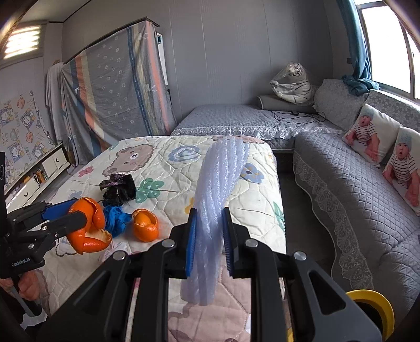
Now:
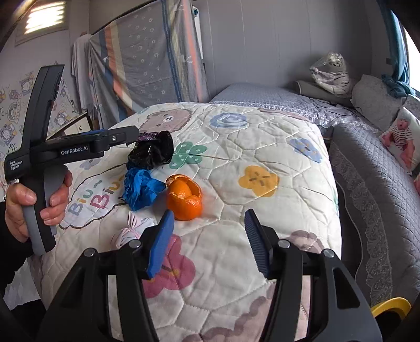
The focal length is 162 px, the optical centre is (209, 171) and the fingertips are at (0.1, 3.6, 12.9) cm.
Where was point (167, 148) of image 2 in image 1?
[130, 189]
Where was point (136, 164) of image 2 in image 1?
[109, 203]
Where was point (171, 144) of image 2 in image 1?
[133, 186]
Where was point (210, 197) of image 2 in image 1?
[164, 223]
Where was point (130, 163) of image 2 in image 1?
[105, 201]
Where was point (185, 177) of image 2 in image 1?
[145, 210]
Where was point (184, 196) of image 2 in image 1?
[144, 224]
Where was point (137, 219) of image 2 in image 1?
[114, 243]
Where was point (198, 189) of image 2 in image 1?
[155, 219]
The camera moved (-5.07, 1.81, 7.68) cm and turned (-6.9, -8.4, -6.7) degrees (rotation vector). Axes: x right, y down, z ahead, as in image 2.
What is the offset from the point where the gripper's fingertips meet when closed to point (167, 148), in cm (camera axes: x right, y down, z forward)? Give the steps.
In image 1: (130, 189)
Lens distortion: small
Without the rotation = (130, 189) rotated by (6.9, 8.4, 6.7) degrees = (157, 162)
Parallax in y = 162 - 148 = 14 px
Pixels from centre = 162 - 171 = -9 px
Depth = (focal length * move down - pixels from centre * move ahead) / parallax = (162 * 1.81 - (-9) * 7.68) / 14 = (293.22 - (-69.12)) / 14 = 362.34 / 14 = 25.9 cm
Right of the camera: about -7.1 cm
Down from the camera: about -3.7 cm
Offset = (right, down, depth) - fingertips = (-7.1, -3.7, 25.9) - (0.1, 3.6, 12.9) = (-7.2, -7.3, 13.0) cm
Would closing now pinch that exact spot? no
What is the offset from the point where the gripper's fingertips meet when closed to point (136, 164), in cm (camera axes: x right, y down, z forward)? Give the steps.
In image 1: (109, 203)
Lens distortion: too large to triangulate
Depth by eye: about 23.7 cm
Right of the camera: about -11.5 cm
Down from the camera: about -1.0 cm
Offset = (right, down, depth) - fingertips = (-11.5, -1.0, 23.7) - (0.1, 3.6, 12.9) = (-11.6, -4.6, 10.8) cm
Would closing now pinch that exact spot? no
